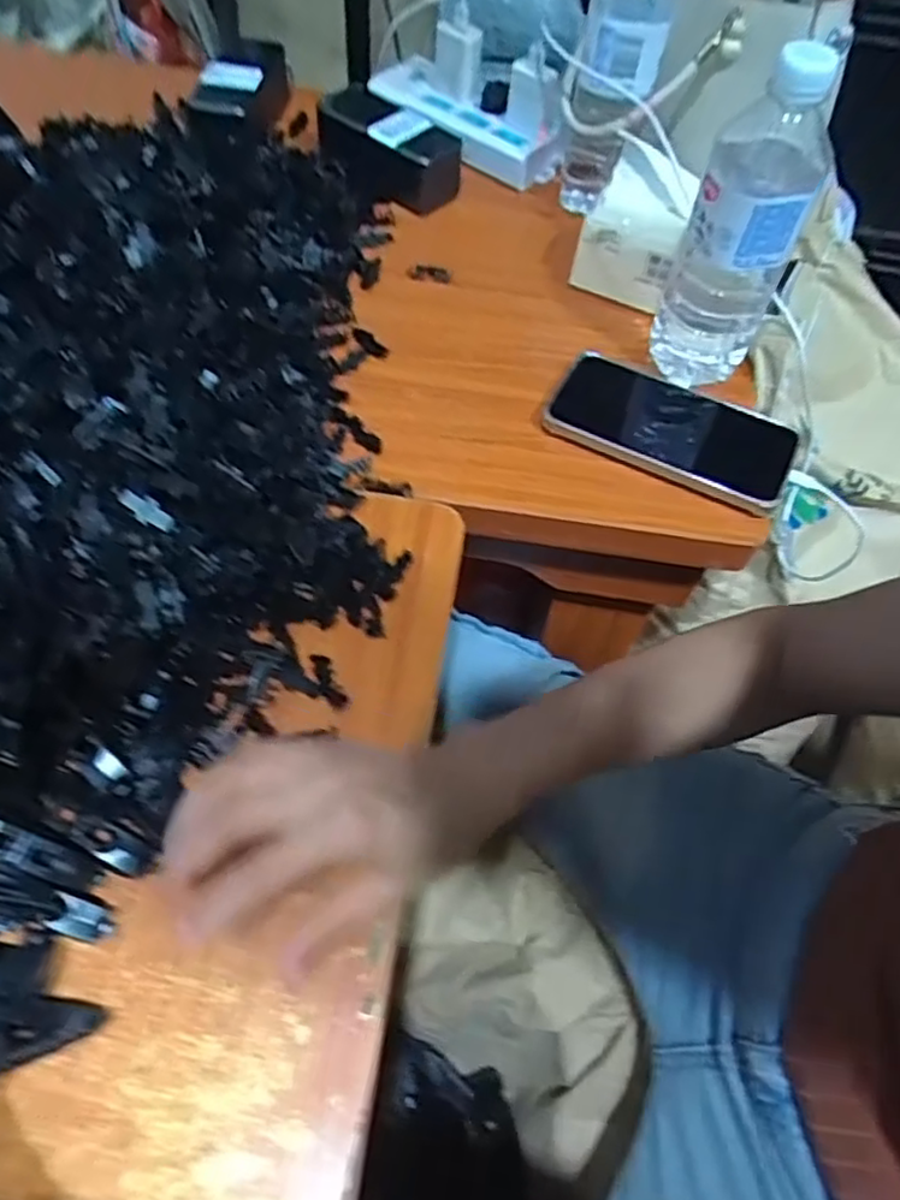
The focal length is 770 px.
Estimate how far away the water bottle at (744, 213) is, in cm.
49.6
